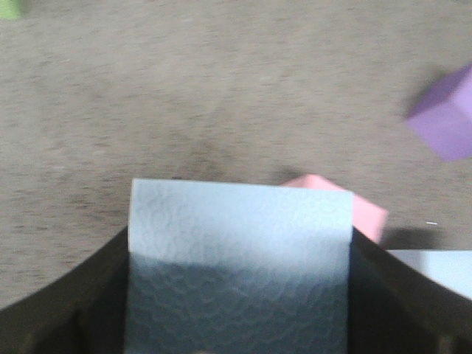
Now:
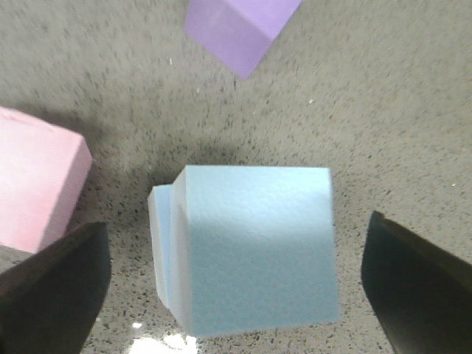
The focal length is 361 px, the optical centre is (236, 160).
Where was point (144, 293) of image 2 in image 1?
hidden
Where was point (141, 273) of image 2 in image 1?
hidden
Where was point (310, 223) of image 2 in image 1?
out of view
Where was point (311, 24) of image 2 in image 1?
out of view
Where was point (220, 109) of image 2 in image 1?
[427, 184]
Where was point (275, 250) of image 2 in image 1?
out of view
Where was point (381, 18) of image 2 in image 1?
out of view
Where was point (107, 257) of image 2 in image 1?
on the gripper
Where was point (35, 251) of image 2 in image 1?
hidden
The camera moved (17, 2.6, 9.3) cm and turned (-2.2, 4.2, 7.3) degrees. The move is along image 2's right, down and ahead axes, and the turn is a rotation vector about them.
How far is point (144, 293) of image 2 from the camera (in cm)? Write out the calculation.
Same point in image 1: hidden, so can't triangulate
Depth ≈ 23.0 cm
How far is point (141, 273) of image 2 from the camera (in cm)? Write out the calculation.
Same point in image 1: hidden, so can't triangulate
Depth ≈ 23.1 cm
